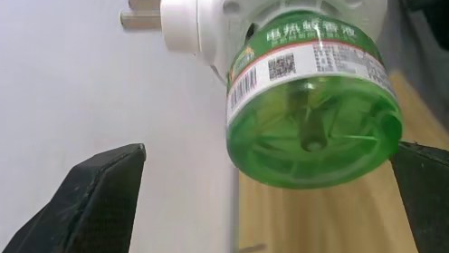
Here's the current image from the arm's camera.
Does the green bottle measure wider than 3 inches across?
no
Could you estimate how far the green bottle is from the camera?
around 3.3 inches
